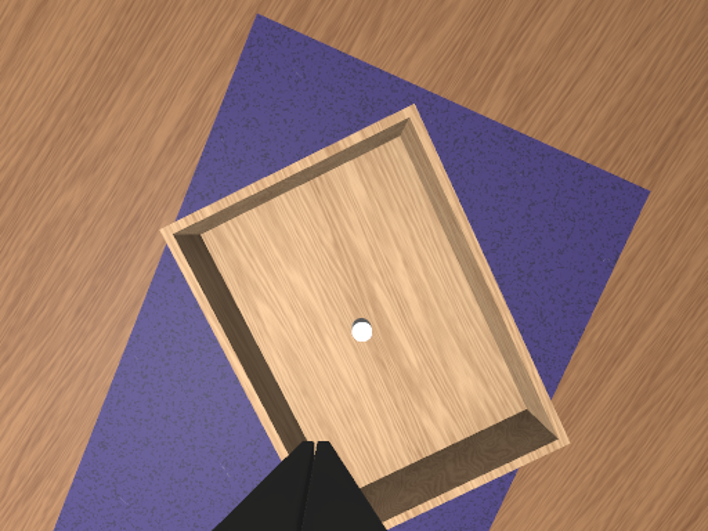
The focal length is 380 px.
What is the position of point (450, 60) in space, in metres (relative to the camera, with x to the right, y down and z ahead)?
(0.079, -0.170, 0.313)

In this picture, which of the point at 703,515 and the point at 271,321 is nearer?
the point at 271,321

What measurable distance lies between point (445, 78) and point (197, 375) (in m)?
0.329

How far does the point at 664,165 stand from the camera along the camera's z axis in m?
0.322

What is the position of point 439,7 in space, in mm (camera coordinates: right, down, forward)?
(70, -211, 310)

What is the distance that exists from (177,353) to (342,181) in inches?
8.04

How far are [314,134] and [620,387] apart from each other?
0.347m

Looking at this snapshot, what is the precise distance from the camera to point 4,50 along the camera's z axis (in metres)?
0.307

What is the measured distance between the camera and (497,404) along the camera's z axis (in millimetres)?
332

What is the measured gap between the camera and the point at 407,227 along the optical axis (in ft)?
1.049

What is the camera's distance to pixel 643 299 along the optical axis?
33.1 cm

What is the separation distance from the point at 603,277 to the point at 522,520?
0.758 ft

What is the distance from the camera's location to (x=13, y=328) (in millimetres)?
324

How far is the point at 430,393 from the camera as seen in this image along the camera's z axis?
33.1 centimetres

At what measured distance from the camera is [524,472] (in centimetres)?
34.1

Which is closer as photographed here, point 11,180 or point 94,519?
point 11,180
